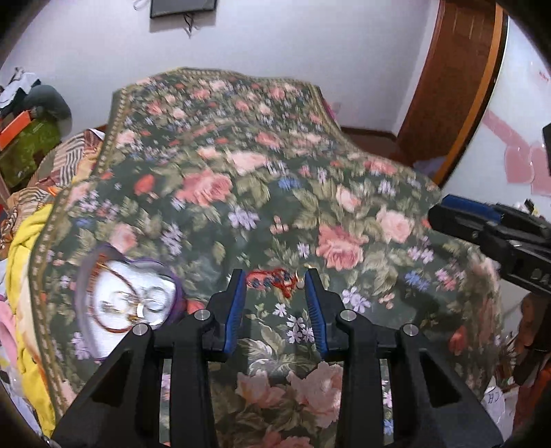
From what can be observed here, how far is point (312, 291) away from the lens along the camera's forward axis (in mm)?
102

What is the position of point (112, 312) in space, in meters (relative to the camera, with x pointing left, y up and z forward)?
(0.128, -0.071, 0.117)

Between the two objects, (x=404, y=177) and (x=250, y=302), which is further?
(x=404, y=177)

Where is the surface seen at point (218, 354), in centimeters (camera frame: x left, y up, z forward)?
(2.2, -5.0, 6.6)

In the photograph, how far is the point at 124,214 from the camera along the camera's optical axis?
0.192 meters

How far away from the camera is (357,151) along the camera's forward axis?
567 millimetres

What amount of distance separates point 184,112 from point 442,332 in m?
0.688

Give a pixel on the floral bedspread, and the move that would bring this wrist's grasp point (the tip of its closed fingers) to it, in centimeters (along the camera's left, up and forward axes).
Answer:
(275,192), offset (0.1, 6.7, 9.9)

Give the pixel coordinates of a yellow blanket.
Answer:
(24, 241)

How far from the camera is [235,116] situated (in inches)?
19.79

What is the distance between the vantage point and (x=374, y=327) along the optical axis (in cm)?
7.1

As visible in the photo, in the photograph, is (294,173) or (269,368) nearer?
(269,368)

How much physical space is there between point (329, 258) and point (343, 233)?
0.037 metres

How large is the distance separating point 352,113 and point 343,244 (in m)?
1.878

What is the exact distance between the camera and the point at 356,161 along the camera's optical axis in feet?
1.061

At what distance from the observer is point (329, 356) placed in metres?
0.066

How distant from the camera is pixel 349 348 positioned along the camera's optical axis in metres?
0.063

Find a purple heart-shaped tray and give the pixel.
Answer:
(90, 272)

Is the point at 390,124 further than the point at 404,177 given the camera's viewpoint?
Yes

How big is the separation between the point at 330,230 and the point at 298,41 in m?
1.499

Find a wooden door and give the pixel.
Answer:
[447,86]
